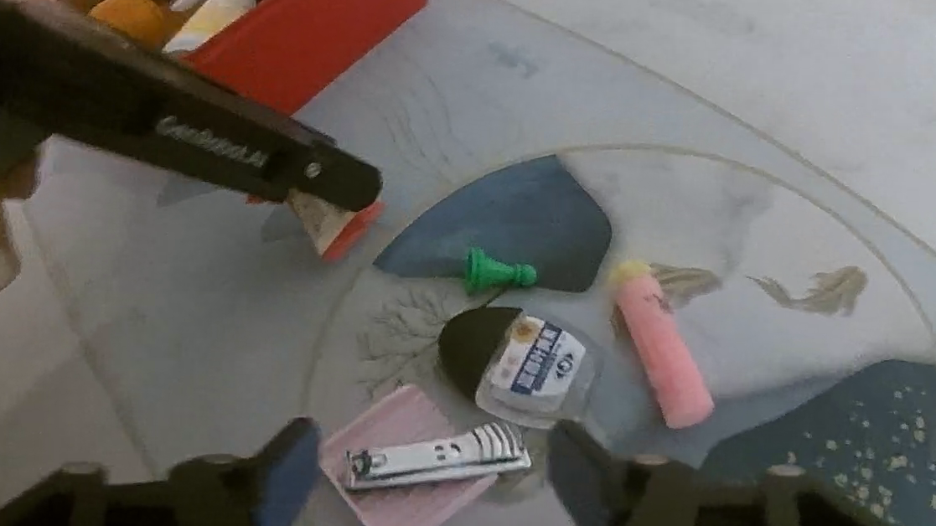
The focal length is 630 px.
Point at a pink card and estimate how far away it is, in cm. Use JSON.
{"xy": [405, 492], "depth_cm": 19.3}
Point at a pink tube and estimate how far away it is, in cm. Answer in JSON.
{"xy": [664, 358], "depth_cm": 19.5}
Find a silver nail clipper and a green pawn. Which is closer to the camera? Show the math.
Silver nail clipper: at (438, 458), depth ≈ 19.3 cm
Green pawn: at (497, 271), depth ≈ 22.8 cm
Depths: 19.3 < 22.8
Answer: silver nail clipper
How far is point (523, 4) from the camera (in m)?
0.345
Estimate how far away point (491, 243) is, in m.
0.246
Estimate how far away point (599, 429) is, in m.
0.197
